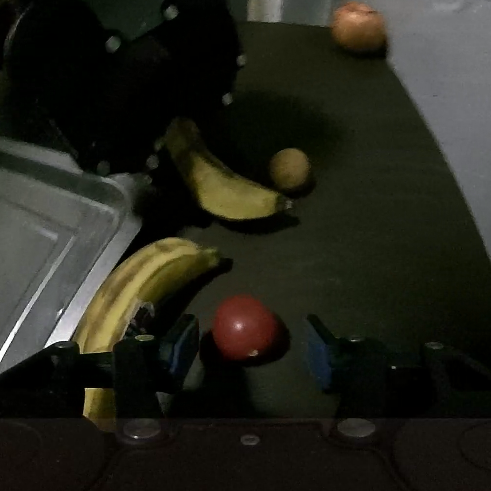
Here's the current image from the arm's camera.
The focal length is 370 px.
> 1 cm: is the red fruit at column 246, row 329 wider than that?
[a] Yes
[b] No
[a]
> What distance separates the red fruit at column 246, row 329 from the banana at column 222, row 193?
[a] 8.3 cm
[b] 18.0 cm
[a]
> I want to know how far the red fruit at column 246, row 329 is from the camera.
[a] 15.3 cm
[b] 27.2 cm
[a]
